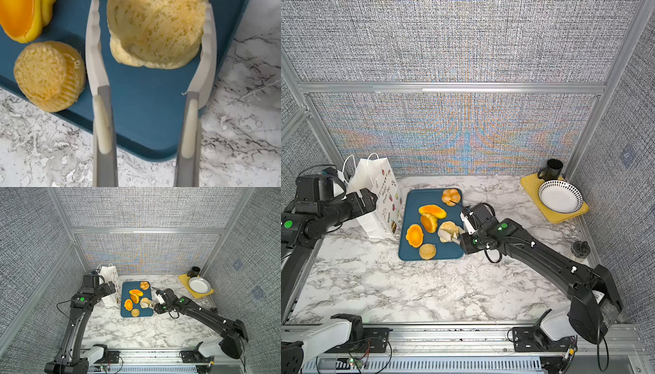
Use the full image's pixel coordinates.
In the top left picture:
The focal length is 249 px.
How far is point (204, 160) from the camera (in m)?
0.232
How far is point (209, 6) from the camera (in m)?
0.179
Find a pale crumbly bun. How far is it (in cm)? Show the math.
Position in the image: (155, 10)
Endpoints: (106, 4), (205, 13)
Apparent size = √((205 − 106)² + (13 − 4)²) = 99 px
True size ≈ 7.2 cm
Depth = focal length × true size ÷ apparent size = 249 × 7.2 ÷ 99 = 18.1 cm
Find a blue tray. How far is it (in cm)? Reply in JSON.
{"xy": [141, 110], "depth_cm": 24.5}
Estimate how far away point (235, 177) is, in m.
0.224
